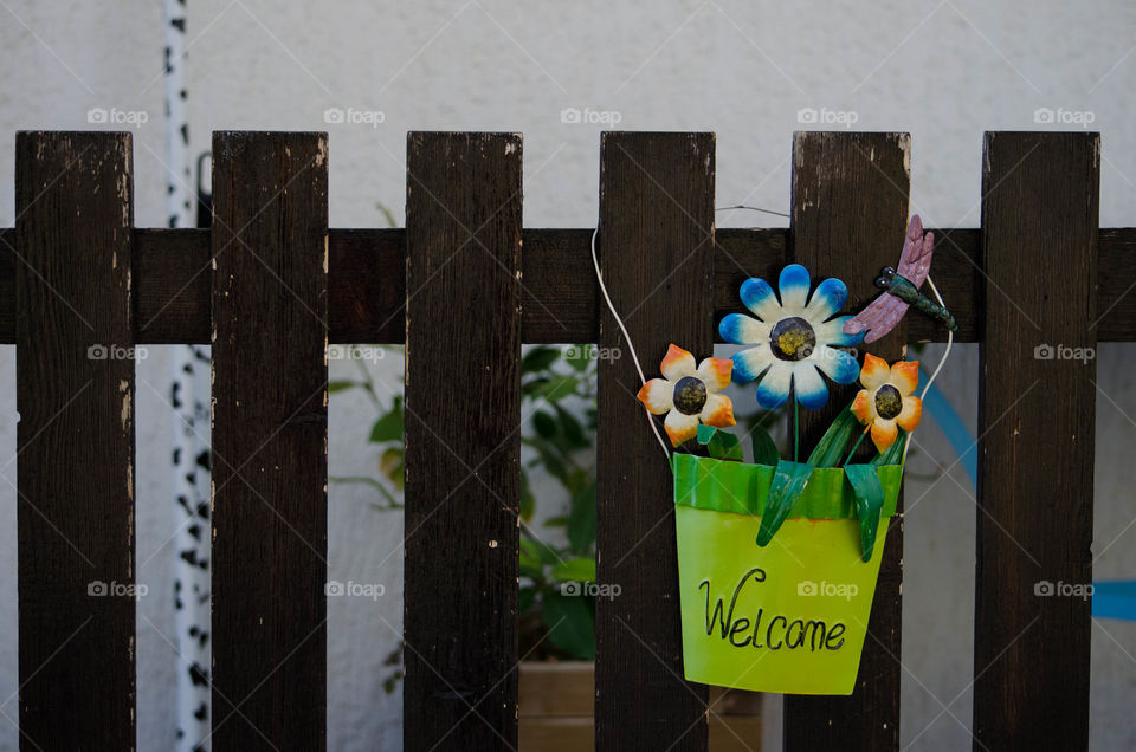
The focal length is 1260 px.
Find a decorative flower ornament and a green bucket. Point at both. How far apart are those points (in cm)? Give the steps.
Decorative flower ornament: at (792, 338), depth: about 91.1 cm
Green bucket: at (775, 582), depth: about 91.0 cm
Gap in the image plane: about 17.7 cm
Depth gap = 91.1 - 91.0 = 0.1 cm
Distance = sqrt(gap in the image plane^2 + depth gap^2) = sqrt(17.7^2 + 0.1^2) = 17.7 cm
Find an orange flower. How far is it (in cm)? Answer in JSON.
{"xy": [689, 394], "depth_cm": 90.2}
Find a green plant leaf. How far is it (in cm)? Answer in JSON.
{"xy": [866, 504], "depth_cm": 88.5}
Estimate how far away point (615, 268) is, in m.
0.923
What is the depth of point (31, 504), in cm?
93.3
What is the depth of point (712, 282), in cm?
92.2
